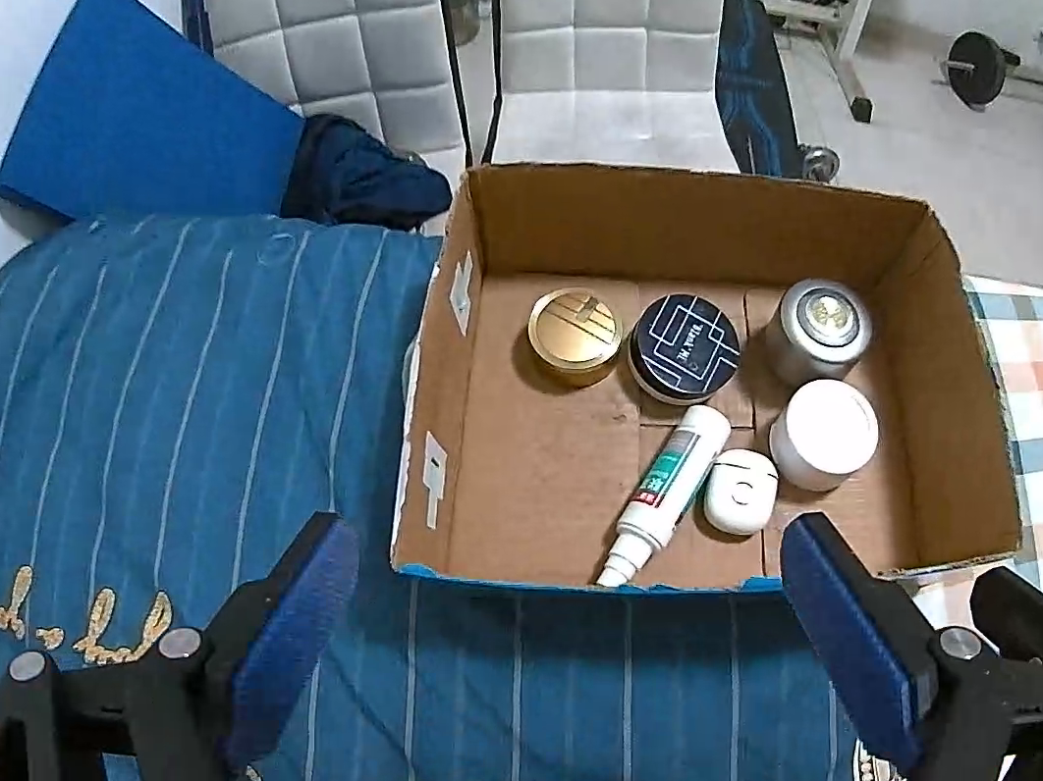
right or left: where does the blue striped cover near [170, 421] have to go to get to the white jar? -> right
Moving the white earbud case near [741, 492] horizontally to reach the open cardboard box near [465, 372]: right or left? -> left
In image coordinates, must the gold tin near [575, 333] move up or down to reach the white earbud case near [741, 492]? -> down
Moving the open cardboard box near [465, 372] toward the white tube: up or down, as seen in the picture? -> down
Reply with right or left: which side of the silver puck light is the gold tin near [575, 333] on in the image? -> left
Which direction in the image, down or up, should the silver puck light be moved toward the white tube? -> down
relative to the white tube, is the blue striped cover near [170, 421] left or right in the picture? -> left
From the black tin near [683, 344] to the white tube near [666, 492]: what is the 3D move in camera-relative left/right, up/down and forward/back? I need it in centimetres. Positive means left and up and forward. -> 1.8, -8.6, -4.8
